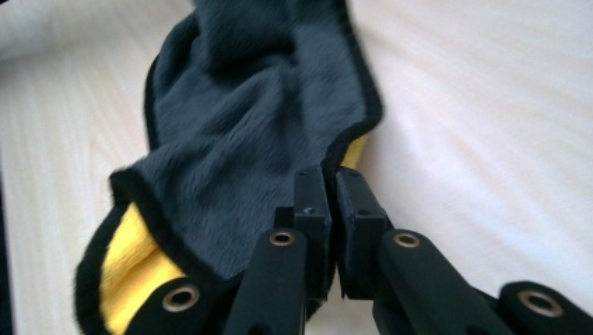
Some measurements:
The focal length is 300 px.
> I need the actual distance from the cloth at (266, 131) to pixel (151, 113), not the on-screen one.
Looks like 111 millimeters.
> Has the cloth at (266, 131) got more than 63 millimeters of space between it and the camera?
yep
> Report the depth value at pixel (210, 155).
Depth: 148 millimeters.
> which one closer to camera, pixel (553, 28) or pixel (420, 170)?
I'd say pixel (420, 170).
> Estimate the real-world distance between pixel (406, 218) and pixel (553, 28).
It's about 164 millimeters.
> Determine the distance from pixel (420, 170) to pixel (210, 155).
They're about 109 millimeters apart.
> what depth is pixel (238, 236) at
About 123 millimeters.
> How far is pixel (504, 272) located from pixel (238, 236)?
Close to 115 millimeters.
